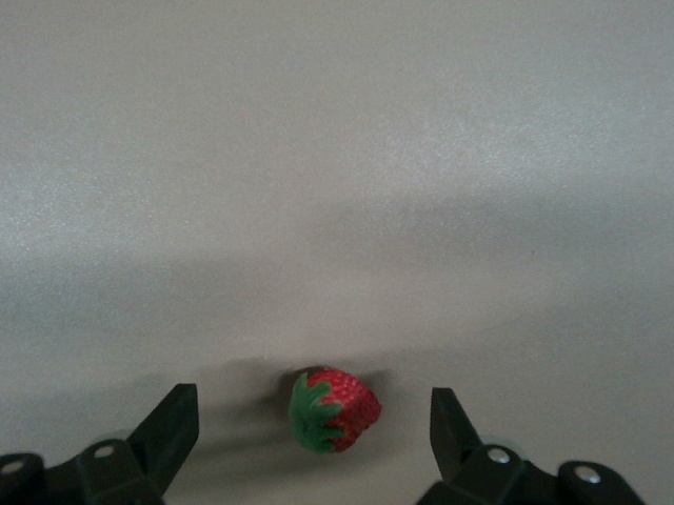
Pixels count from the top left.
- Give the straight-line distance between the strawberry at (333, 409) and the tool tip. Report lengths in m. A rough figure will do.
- roughly 0.02 meters
